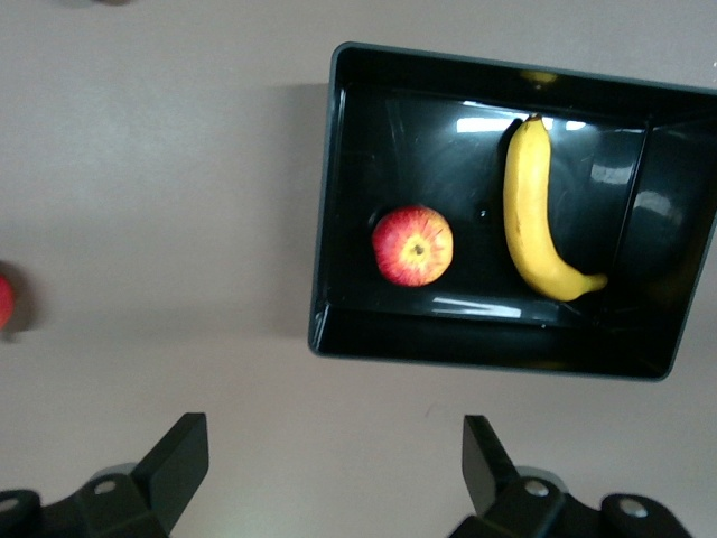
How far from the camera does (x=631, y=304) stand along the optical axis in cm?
42.8

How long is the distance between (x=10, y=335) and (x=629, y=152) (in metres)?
0.662

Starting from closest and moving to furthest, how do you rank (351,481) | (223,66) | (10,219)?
(223,66), (10,219), (351,481)

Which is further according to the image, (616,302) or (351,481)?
(351,481)

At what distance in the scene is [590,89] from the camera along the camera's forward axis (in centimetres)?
34.5

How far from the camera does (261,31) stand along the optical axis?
38.9 cm

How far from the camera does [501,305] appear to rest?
0.467 meters

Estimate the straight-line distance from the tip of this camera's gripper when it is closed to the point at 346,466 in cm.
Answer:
38.4

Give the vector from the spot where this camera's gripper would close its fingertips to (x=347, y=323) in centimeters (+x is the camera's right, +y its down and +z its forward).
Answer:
(-0.4, -1.3, 26.9)

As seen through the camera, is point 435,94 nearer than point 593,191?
Yes

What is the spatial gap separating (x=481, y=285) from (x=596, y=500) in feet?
1.074

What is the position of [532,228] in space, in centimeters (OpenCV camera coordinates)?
(15.9, -4.3, 40.3)

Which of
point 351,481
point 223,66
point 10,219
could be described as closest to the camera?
point 223,66

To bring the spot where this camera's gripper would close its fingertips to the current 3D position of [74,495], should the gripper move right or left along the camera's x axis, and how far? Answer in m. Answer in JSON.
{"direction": "left", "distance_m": 0.058}

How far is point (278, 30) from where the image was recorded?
389 millimetres

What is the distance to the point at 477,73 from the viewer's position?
1.107 feet

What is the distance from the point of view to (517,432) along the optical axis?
50.9 centimetres

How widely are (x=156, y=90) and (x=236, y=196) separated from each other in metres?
0.119

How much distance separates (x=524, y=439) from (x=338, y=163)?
1.259ft

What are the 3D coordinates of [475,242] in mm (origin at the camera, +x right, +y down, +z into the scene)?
(117, -32, 447)

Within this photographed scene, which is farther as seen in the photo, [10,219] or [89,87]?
[10,219]

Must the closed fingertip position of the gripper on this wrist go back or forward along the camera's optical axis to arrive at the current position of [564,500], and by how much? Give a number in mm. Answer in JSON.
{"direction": "back", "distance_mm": 63}

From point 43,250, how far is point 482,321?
0.458 m

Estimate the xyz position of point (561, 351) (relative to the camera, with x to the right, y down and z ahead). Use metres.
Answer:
(0.195, 0.076, 0.422)

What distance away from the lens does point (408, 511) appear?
53.1cm

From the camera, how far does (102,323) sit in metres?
0.453

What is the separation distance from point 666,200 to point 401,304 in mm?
267
